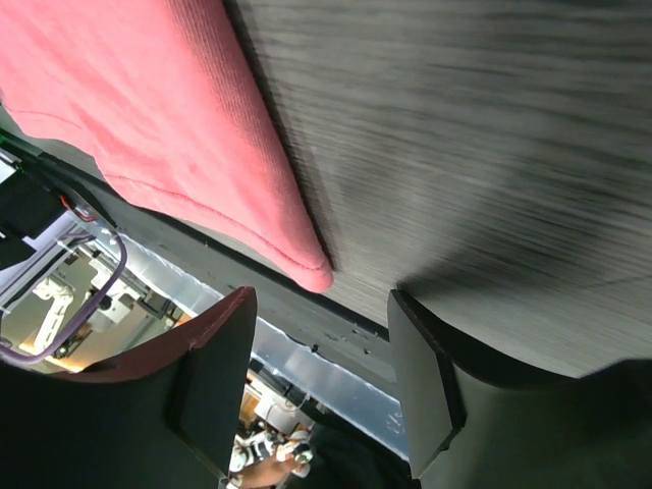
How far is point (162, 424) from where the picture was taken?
65 mm

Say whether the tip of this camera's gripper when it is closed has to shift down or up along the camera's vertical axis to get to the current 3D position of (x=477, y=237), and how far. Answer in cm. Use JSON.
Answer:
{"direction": "up", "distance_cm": 1.9}

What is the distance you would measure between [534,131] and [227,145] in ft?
0.257

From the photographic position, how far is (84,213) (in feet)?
1.520

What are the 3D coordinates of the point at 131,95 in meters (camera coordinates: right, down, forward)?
(-0.066, -0.050, 0.133)

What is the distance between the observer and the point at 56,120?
0.213 metres

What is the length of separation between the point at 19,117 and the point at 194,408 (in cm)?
24.3

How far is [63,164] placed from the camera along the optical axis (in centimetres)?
37.6

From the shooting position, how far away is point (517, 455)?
0.179 ft

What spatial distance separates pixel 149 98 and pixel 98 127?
57 mm

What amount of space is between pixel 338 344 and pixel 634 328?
0.197 meters

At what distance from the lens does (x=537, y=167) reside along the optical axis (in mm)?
71

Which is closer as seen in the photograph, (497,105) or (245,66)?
(497,105)

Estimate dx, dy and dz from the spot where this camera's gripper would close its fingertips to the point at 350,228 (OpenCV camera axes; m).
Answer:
(0.010, -0.023, -0.018)

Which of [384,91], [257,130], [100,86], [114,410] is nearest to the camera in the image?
[114,410]

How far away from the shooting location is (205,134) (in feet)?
0.389

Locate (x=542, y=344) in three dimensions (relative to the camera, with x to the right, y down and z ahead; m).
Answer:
(0.065, 0.030, 0.119)

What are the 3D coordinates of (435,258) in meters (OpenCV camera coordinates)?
(0.031, 0.004, 0.115)

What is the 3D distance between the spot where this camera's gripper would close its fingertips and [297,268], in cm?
1.5

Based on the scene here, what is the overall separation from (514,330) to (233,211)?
111mm

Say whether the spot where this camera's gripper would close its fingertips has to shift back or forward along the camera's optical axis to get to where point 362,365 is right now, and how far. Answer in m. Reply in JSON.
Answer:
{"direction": "forward", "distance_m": 0.122}

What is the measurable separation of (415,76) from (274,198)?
0.065 m

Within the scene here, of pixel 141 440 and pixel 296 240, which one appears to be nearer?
pixel 141 440

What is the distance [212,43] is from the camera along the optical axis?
8.7 centimetres

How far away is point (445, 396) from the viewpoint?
0.247ft

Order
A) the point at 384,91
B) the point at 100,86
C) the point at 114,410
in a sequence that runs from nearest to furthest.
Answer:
the point at 114,410 → the point at 384,91 → the point at 100,86
